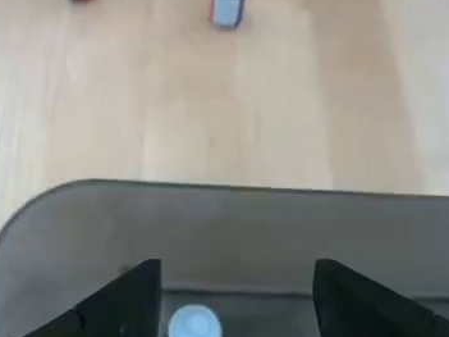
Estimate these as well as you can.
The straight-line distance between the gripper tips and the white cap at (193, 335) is 34 mm.
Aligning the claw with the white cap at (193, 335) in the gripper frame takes 10 mm to the left and 28 mm down.
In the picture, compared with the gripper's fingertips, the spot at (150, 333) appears lower.
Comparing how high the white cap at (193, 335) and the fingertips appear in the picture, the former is lower.
